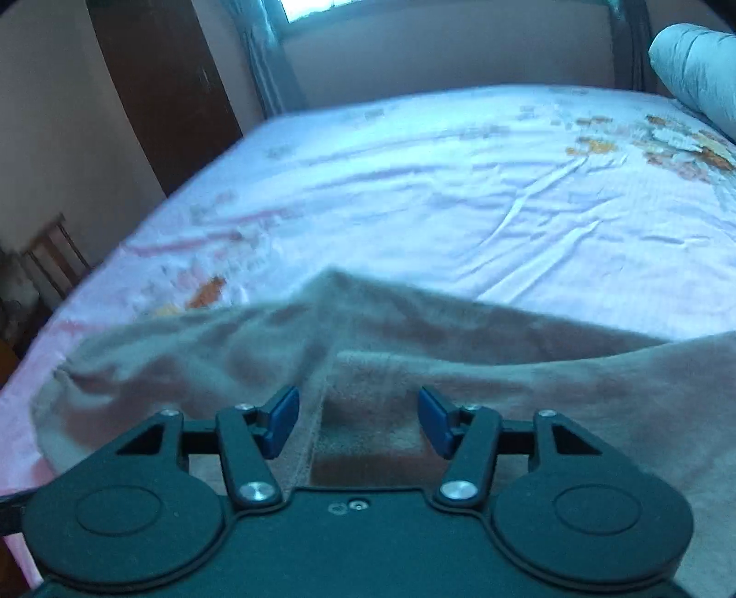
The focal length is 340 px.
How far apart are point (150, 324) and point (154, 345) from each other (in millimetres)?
57

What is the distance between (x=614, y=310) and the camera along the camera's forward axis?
19.8 centimetres

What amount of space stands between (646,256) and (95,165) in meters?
2.49

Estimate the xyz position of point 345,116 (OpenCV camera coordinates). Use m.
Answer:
(-0.044, -0.591, 0.919)

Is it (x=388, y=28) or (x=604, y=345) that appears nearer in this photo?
(x=604, y=345)

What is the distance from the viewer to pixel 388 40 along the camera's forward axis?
115.6 centimetres

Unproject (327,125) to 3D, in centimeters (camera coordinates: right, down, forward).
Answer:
(-9.2, -52.4, 86.1)

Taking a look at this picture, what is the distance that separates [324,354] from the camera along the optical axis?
0.747 feet

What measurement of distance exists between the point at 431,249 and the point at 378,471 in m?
0.21

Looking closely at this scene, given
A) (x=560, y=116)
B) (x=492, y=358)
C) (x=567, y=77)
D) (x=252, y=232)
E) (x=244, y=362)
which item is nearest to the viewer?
(x=492, y=358)

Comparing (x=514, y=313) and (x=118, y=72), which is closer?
(x=514, y=313)

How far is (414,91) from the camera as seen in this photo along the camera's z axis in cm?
128.4

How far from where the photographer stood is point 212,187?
0.69 meters

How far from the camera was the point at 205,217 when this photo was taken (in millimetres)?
557

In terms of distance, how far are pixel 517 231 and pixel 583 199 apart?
0.11 m

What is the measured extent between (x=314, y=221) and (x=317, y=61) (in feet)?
4.57

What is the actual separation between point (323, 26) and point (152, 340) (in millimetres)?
1607

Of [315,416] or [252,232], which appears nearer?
[315,416]

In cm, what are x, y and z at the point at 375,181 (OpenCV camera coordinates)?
(2.1, -17.7, 44.3)

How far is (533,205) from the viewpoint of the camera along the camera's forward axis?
1.023ft

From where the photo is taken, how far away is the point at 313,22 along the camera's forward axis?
116.2cm

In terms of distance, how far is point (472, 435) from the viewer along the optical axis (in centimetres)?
7.8

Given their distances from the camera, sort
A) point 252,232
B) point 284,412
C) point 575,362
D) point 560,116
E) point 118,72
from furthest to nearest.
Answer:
point 118,72
point 560,116
point 252,232
point 575,362
point 284,412
